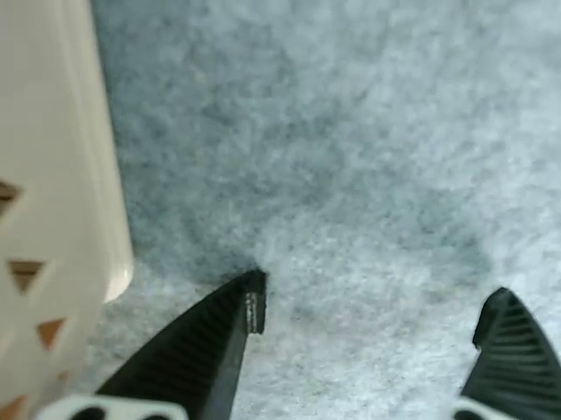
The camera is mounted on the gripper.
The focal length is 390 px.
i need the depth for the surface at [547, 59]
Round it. 3 inches.
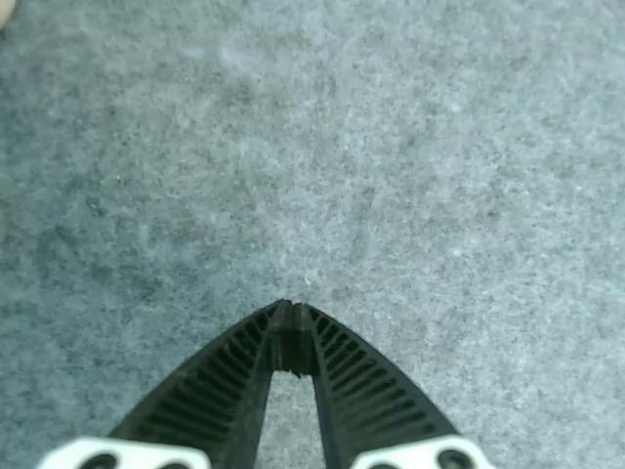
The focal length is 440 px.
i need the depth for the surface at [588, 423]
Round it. 6 inches.
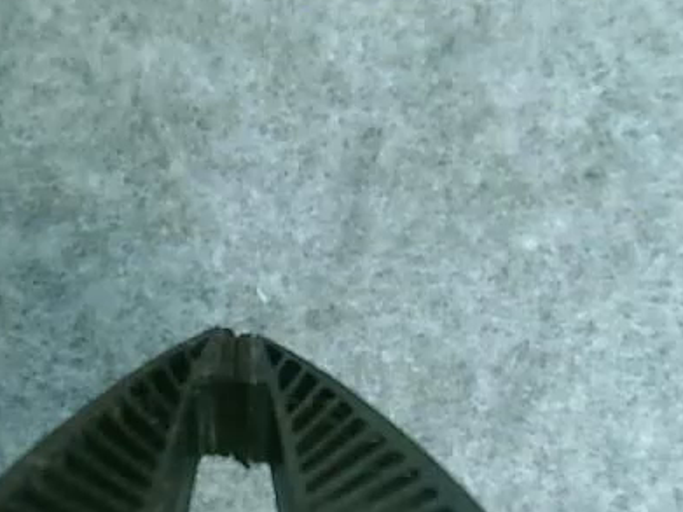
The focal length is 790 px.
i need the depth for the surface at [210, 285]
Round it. 5 inches.
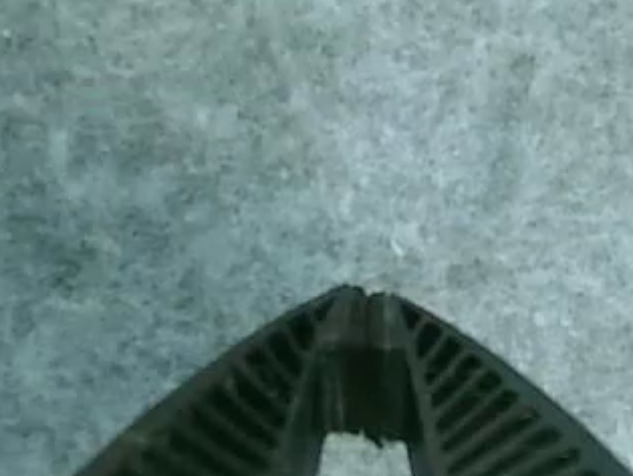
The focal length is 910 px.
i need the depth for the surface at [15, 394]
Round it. 5 inches.
